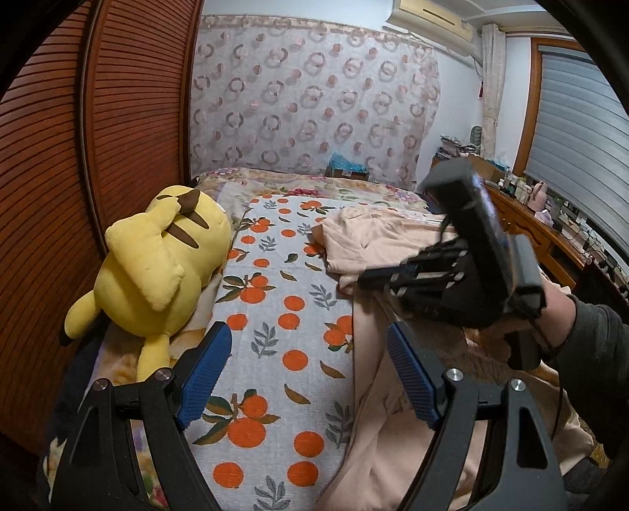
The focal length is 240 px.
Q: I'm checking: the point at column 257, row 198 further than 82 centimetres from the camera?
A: no
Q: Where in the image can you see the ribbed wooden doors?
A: column 130, row 118
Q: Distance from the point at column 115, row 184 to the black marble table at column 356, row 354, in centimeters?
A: No black marble table in view, so I can't say.
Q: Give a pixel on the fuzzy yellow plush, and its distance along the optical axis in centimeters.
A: column 157, row 267, 35.0 centimetres
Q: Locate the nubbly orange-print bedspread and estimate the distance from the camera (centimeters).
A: column 283, row 322, 21.8 centimetres
